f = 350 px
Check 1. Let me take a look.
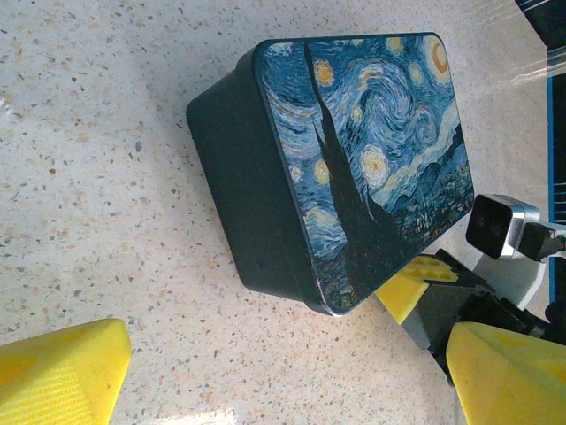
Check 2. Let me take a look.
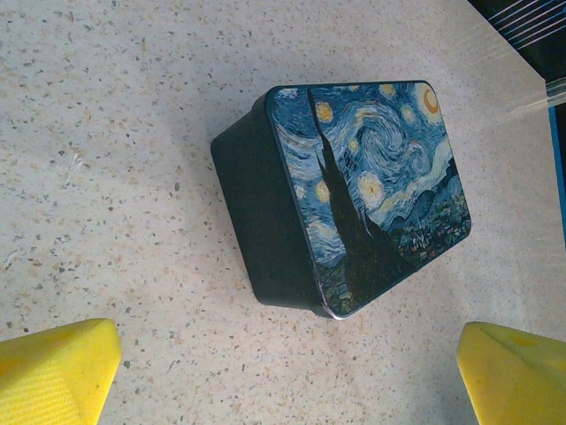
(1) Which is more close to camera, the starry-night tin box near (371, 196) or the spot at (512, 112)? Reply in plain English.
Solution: The starry-night tin box near (371, 196) is nearer the lens.
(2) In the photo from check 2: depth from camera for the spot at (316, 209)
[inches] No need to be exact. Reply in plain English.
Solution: Maybe 7 inches.
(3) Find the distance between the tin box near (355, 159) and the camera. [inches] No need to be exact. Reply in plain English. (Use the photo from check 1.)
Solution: Roughly 7 inches.
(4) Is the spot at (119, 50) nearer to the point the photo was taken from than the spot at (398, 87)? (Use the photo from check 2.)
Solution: yes
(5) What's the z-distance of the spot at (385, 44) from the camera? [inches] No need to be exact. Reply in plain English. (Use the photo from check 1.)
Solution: Looks like 8 inches.
